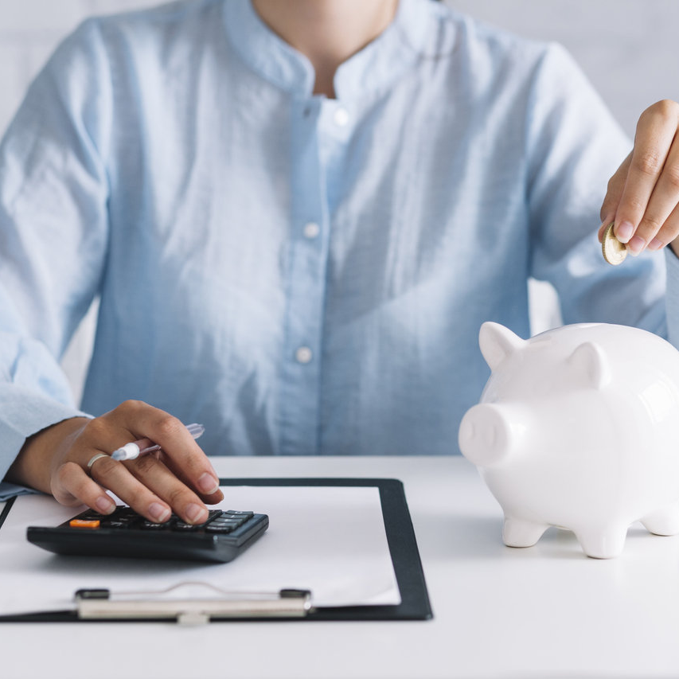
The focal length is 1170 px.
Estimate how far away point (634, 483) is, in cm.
60.5
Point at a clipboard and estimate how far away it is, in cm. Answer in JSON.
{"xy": [265, 605], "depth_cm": 54.8}
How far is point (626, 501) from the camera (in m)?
0.609
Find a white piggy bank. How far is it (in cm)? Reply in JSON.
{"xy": [585, 433], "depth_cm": 59.3}
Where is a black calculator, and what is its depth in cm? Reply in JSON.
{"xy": [151, 536], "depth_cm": 58.6}
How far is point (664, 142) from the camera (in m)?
0.707
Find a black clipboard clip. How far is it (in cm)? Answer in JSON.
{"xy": [192, 606], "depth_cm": 54.5}
